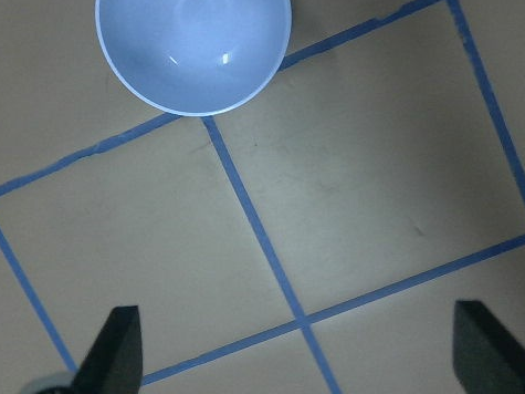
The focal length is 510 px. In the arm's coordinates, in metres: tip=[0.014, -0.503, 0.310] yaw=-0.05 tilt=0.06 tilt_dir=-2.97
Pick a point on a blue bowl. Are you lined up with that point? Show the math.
Blue bowl: pixel (192, 0)
Going straight down, the gripper lands at: (290, 148)
Offset right in the picture: about -0.083 m
Offset up in the picture: about 0.135 m
Picture right, in the arm's axes = (cos(yaw), sin(yaw)) = (cos(-0.05), sin(-0.05)) = (0.999, -0.050)
Picture up, in the arm's axes = (-sin(yaw), cos(yaw)) = (0.050, 0.999)
Move = offset right * picture right + offset up * picture up = -0.083 * (0.999, -0.050) + 0.135 * (0.050, 0.999) = (-0.076, 0.139) m
Goal = tip + move = (0.014, -0.503) + (-0.076, 0.139) = (-0.062, -0.364) m
Distance to move = sqrt((-0.076)^2 + 0.139^2) = 0.158 m
Lined up (within 0.02 m)? 0.158 >= 0.02, so no
